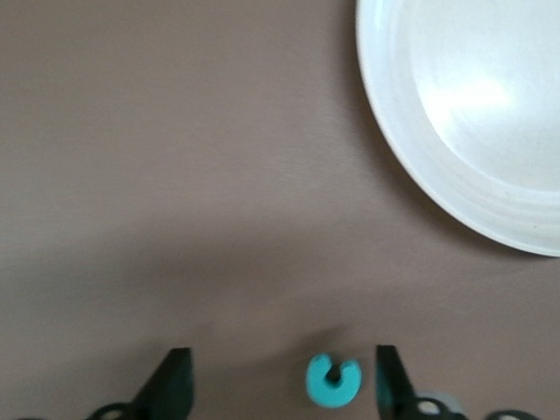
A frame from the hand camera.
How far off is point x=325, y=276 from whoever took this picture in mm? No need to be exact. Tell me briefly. Roughly 210 millimeters.
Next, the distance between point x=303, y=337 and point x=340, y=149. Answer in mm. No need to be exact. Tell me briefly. About 94 millimeters, straight-line.
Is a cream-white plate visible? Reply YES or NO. YES.
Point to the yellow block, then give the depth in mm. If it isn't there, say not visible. not visible
